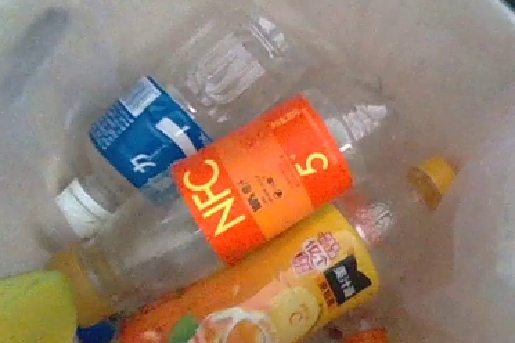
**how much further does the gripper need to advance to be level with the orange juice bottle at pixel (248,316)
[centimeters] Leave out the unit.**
11.6

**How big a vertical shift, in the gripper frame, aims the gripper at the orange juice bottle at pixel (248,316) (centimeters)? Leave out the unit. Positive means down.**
+13.5

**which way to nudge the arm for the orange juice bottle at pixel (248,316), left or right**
left

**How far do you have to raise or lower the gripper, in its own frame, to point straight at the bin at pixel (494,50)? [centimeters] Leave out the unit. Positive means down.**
+2.9

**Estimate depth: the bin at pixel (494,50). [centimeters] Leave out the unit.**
28.0

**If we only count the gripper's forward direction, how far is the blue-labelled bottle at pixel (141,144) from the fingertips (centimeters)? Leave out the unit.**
17.3

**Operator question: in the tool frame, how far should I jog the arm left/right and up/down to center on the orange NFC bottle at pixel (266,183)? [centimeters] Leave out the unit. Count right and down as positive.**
[-3.3, +7.7]

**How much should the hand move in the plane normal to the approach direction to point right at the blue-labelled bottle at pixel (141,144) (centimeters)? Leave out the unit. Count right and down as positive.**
[-10.2, +7.4]

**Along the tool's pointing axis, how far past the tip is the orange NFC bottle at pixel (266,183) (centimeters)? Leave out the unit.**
14.3

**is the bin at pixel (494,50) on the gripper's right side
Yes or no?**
Yes.

